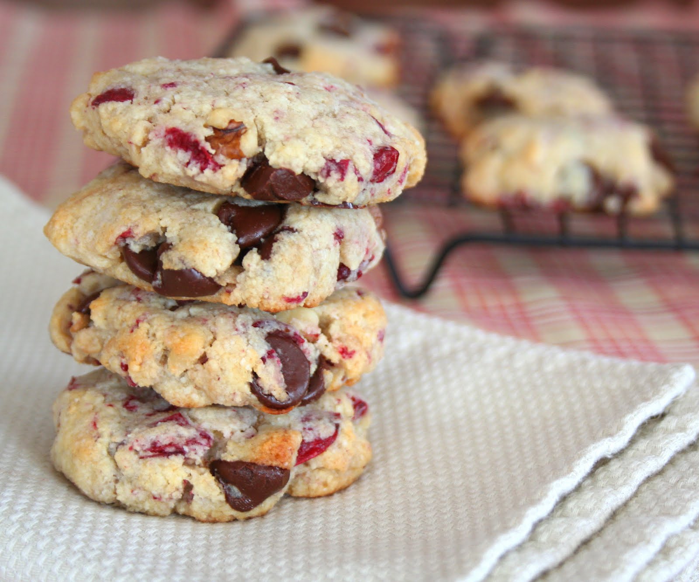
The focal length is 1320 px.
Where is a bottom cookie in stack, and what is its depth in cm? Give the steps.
Pixel: (202, 449)
Edges: (54, 443), (370, 457)
Size in pixels = sqrt((370 - 54)^2 + (457 - 443)^2) = 316 px
Real size ≈ 5.9 cm
Distance = focal length * real size / size in pixels = 1320 * 5.9 / 316 = 24.6 cm
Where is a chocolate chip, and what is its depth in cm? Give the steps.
Pixel: (248, 482)
Edges: (211, 473), (285, 485)
Size in pixels = sqrt((285 - 211)^2 + (485 - 473)^2) = 75 px
Real size ≈ 1.4 cm
Distance = focal length * real size / size in pixels = 1320 * 1.4 / 75 = 24.6 cm
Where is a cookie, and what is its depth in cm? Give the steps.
Pixel: (250, 130)
Edges: (73, 102), (423, 160)
Size in pixels = sqrt((423 - 73)^2 + (160 - 102)^2) = 355 px
Real size ≈ 6.2 cm
Distance = focal length * real size / size in pixels = 1320 * 6.2 / 355 = 23.1 cm
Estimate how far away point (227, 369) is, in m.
0.24
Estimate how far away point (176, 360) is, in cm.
23.8
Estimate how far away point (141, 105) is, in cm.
23.4
